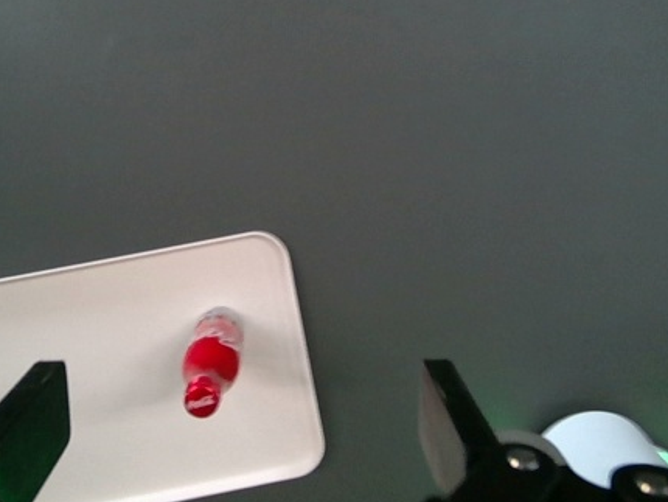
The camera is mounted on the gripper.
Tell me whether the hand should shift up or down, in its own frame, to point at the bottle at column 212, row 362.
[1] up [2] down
[2]
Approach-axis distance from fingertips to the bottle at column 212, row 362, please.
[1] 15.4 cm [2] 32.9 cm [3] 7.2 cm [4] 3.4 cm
[2]
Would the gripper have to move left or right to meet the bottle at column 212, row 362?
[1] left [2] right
[1]
